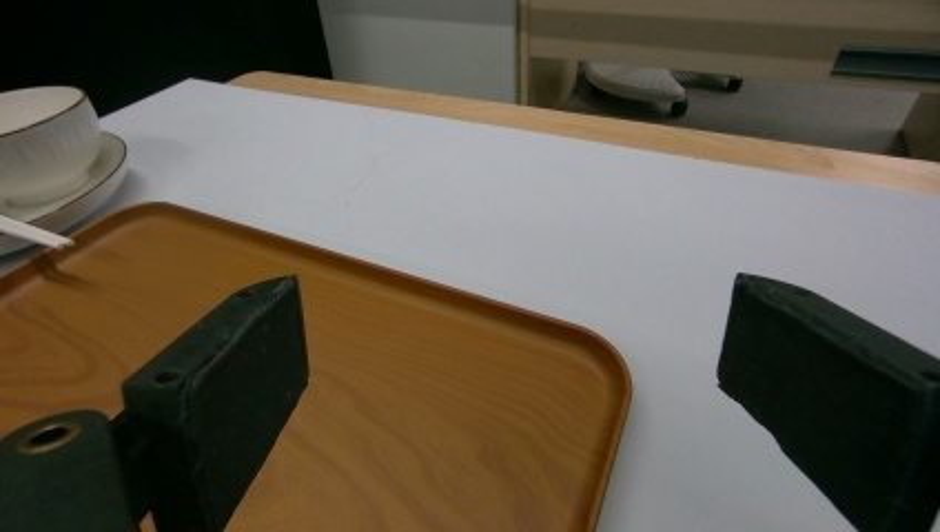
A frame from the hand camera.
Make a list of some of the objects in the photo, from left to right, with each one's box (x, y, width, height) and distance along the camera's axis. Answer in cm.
brown wooden tray: [0, 204, 632, 328], 22.8 cm
white saucer: [0, 131, 126, 124], 38.3 cm
white bowl: [0, 86, 100, 118], 34.5 cm
white utensil handle: [0, 215, 73, 33], 30.3 cm

